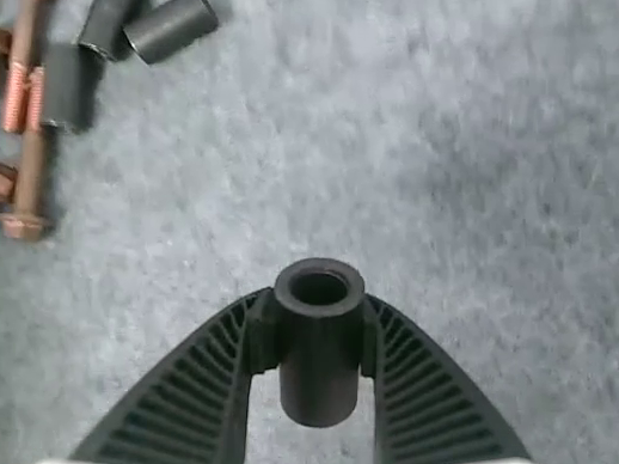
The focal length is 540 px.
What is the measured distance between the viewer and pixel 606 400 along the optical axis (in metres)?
0.187

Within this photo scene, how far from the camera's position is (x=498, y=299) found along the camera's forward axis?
198 millimetres

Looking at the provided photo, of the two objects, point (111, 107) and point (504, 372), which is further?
point (111, 107)

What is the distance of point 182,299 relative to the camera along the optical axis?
0.225 m

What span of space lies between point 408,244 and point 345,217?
27 mm

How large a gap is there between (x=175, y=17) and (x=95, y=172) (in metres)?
0.074

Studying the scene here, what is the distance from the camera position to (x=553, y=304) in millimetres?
194

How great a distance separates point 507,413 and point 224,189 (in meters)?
0.139

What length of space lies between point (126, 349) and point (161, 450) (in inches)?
6.08

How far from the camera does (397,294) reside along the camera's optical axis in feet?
0.676

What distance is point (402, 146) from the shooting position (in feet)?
0.690

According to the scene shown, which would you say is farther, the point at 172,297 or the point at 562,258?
the point at 172,297

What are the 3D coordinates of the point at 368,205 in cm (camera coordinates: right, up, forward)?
(2.3, 1.1, 21.1)

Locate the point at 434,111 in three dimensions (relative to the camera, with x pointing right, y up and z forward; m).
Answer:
(0.049, 0.047, 0.208)

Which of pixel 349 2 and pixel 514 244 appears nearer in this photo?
pixel 514 244

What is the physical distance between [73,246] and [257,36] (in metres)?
0.118

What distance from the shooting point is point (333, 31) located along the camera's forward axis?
220mm

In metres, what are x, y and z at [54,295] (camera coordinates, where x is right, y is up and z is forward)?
(-0.107, -0.027, 0.237)

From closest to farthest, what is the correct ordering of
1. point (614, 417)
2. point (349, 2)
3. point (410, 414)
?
1. point (410, 414)
2. point (614, 417)
3. point (349, 2)

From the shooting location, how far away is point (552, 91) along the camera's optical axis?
199mm

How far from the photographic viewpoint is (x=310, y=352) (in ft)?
0.390

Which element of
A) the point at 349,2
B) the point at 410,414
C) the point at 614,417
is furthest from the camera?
the point at 349,2

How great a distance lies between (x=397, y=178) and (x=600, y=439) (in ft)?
0.391
